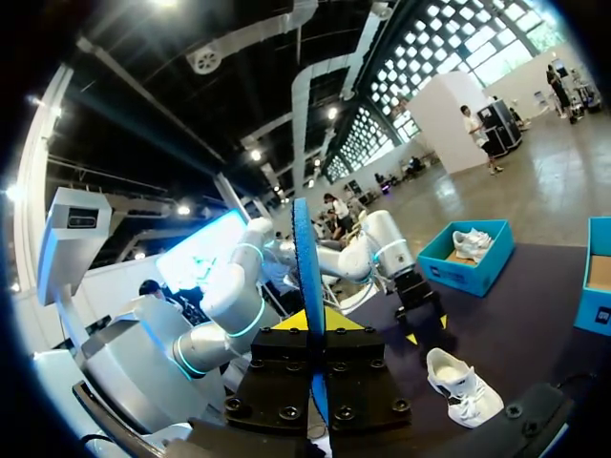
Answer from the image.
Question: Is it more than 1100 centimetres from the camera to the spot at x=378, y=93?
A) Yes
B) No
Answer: B

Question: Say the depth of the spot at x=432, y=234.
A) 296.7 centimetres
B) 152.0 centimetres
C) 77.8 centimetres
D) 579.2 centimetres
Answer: A

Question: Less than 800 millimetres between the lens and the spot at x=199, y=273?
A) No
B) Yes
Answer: A

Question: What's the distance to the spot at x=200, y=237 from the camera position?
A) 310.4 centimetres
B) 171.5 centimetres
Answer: B

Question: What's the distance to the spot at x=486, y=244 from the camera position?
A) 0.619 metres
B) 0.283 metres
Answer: A

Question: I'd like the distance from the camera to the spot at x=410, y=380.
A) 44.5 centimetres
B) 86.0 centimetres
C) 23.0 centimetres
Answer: A

